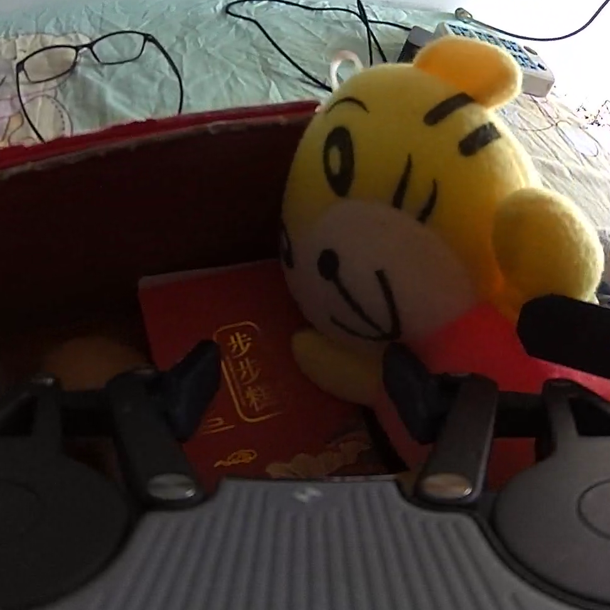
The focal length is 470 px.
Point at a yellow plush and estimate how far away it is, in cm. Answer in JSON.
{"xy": [420, 214], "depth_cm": 12.6}
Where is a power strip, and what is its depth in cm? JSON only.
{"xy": [539, 78], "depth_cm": 53.1}
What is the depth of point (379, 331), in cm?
14.9
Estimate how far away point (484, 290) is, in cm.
12.6
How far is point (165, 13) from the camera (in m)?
0.471
